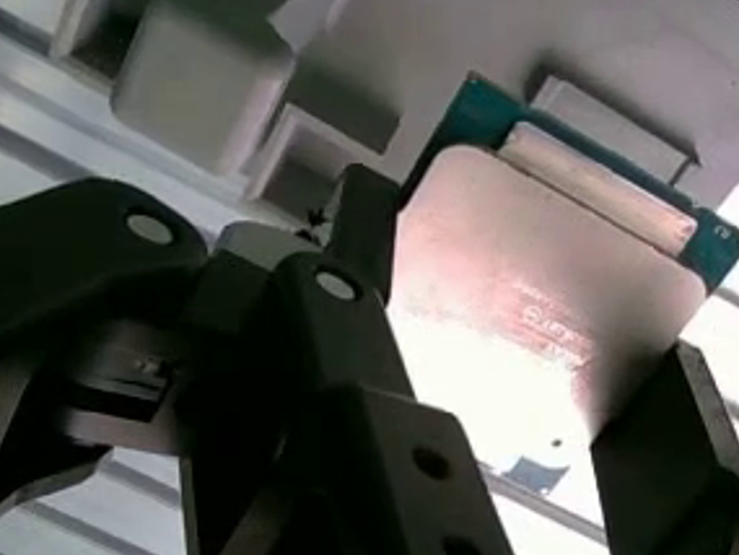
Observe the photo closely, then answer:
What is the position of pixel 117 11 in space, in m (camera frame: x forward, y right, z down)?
(0.333, -0.078, -0.082)

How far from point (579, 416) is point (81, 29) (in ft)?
0.731

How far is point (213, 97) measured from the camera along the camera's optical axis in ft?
0.687

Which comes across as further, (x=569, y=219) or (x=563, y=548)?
(x=563, y=548)

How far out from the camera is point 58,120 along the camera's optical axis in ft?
1.243

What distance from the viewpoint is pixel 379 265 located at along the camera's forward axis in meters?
0.129

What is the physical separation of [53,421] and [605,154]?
0.081 m

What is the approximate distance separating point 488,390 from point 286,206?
19.4 centimetres

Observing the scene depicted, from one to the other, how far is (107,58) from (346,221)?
21.6cm

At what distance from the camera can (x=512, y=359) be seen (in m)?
0.151

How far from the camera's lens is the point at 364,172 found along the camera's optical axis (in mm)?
149

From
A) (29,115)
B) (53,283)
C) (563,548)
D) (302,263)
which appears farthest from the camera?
(563,548)

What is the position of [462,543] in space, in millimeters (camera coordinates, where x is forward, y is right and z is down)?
(78, 7, 21)

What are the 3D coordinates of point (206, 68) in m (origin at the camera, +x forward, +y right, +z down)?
(0.207, -0.032, -0.040)

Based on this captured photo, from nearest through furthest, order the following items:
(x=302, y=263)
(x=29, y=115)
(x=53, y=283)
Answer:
1. (x=53, y=283)
2. (x=302, y=263)
3. (x=29, y=115)

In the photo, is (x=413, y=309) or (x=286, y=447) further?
(x=413, y=309)

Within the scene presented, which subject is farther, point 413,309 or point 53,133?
point 53,133

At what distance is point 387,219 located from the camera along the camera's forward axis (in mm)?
140

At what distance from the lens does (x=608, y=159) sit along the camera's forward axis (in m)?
0.143

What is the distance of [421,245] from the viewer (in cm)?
14.3

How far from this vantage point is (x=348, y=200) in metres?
0.140
